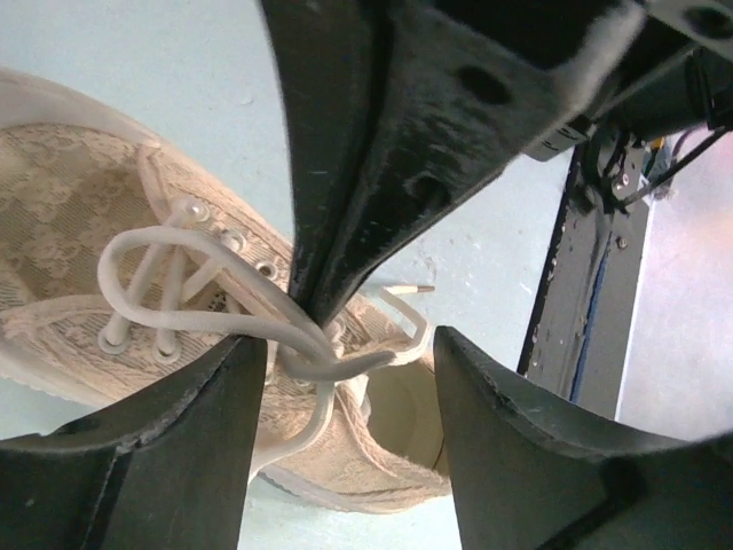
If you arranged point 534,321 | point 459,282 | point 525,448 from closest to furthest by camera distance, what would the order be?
point 525,448
point 459,282
point 534,321

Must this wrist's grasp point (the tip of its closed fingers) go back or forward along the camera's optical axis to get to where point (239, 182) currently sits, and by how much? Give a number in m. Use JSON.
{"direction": "forward", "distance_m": 0.087}

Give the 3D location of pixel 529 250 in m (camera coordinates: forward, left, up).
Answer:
(0.374, -0.123, 0.019)

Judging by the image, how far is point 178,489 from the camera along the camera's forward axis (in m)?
0.076

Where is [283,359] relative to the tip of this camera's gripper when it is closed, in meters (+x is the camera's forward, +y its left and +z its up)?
(-0.009, 0.017, -0.006)

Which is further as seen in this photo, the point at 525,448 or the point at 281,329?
the point at 281,329

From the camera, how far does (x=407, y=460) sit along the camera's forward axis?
0.618 feet

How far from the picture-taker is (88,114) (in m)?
0.155

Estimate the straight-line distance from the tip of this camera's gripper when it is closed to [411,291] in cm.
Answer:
15.0

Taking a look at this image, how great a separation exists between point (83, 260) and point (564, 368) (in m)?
0.335

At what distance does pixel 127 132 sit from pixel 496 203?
10.22 inches

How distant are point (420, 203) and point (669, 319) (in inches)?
19.65

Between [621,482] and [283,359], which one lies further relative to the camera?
[283,359]

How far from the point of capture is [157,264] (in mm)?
155

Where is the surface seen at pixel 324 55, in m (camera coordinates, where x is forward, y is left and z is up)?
(0.078, 0.007, 0.035)

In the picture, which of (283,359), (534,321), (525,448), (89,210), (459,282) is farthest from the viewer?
(534,321)

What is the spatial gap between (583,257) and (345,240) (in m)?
0.352

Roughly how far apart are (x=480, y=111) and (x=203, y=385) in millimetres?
70

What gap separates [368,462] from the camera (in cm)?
17.8

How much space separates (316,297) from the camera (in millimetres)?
139

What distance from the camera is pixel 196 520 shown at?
0.276 feet

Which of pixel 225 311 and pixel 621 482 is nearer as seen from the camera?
pixel 621 482

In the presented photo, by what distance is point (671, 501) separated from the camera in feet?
0.146

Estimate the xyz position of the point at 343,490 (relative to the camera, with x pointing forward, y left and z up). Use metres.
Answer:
(0.186, 0.009, -0.082)

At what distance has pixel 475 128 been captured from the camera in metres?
0.073

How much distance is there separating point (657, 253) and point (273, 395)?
472 mm

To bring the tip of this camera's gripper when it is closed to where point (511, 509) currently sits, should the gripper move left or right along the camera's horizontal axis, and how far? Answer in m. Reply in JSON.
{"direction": "right", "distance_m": 0.029}
